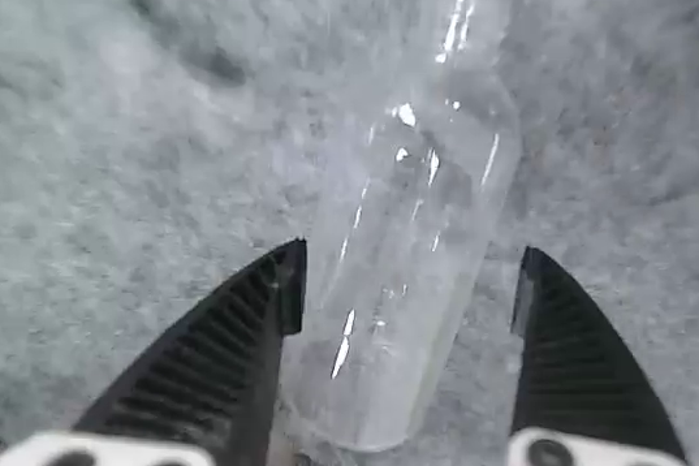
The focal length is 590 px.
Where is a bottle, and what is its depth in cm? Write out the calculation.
Location: (415, 190)
Edge pixels: (323, 192), (486, 246)
Apparent size = sqrt((486 - 323)^2 + (246 - 192)^2) = 172 px
True size: about 5.0 cm
Distance = focal length * true size / apparent size = 590 * 5.0 / 172 = 17.2 cm
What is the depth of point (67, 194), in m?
0.165
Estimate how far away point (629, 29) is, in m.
0.145
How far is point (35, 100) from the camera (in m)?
0.154
